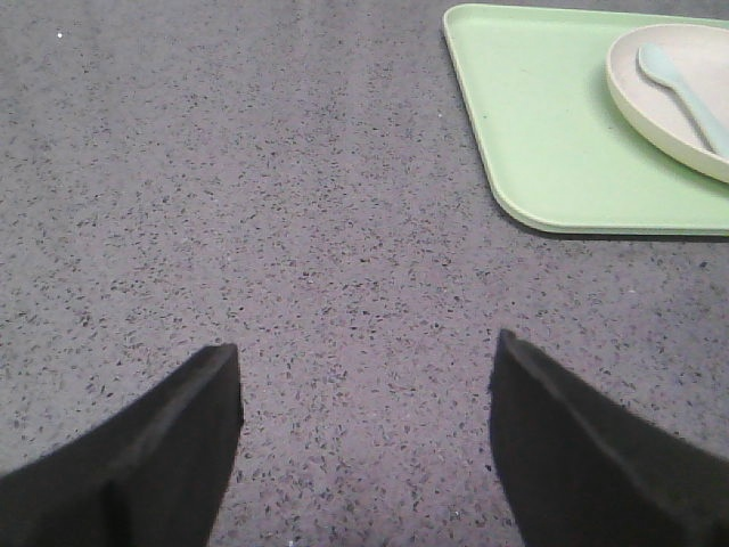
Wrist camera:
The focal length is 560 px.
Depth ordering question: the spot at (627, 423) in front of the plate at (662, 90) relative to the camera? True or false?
true
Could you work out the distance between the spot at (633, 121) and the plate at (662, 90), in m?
0.075m
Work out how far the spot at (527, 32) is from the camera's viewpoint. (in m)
0.484m
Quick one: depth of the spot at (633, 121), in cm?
37.8cm
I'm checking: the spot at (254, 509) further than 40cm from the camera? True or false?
false
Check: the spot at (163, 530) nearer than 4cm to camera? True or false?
false
